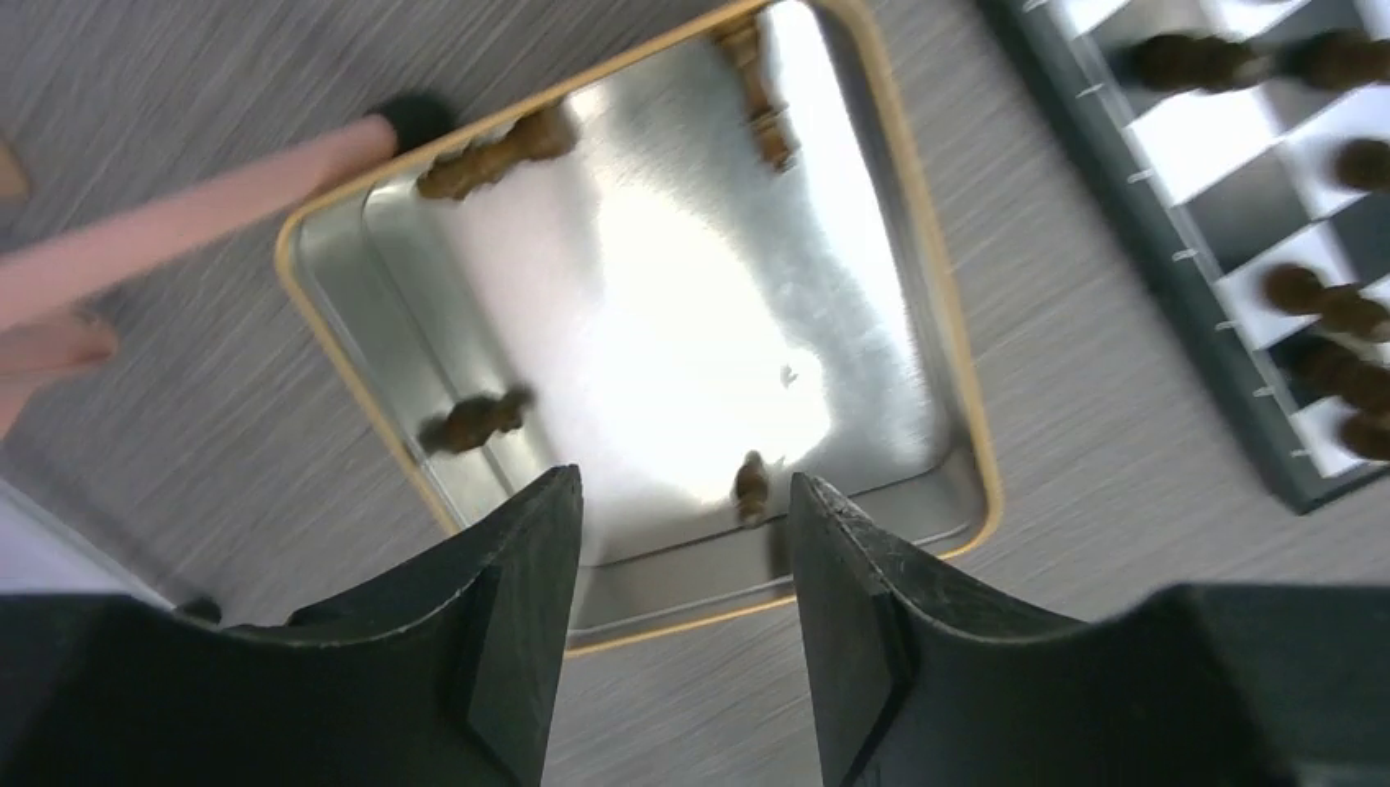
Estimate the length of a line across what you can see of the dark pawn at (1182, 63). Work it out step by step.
Physical size: about 3.6 cm
Opposite edges: (1133, 63), (1271, 63)
Apparent size = 1271 - 1133 = 138 px
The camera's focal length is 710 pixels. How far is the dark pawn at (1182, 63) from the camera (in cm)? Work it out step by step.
Depth = focal length * physical size / apparent size = 710 * 3.6 / 138 = 18.5 cm
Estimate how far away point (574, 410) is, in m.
0.288
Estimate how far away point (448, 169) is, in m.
0.231
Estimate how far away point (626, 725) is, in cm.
36.8
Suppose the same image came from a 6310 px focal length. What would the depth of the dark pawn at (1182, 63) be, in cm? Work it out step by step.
Depth = focal length * physical size / apparent size = 6310 * 3.6 / 138 = 164.6 cm
